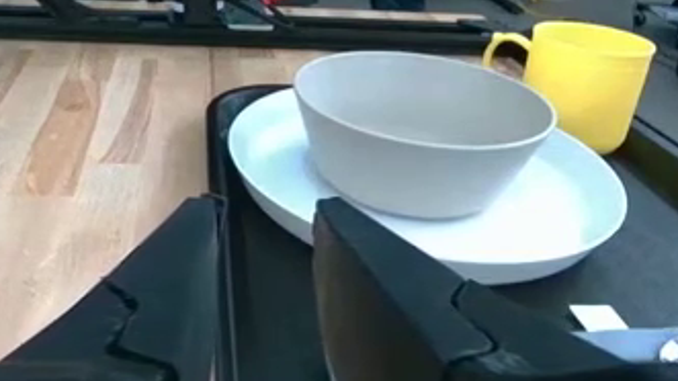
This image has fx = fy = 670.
Q1. Is pixel 527,287 at a shallower depth than pixel 230,50?
A1. Yes.

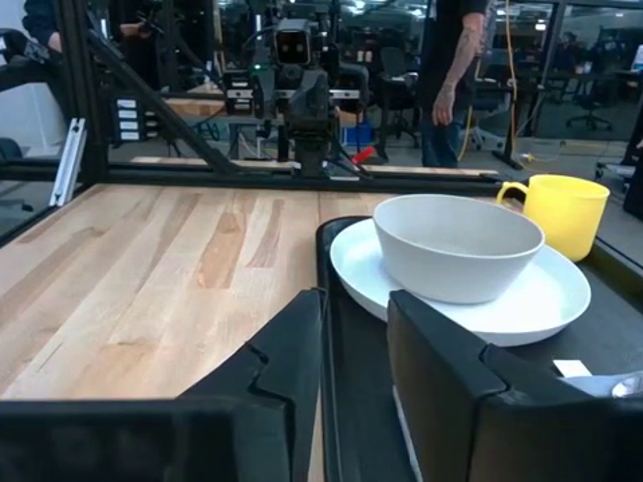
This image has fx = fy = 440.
Q2. Is pixel 8,39 at a shallower depth than pixel 356,334?
A2. No.

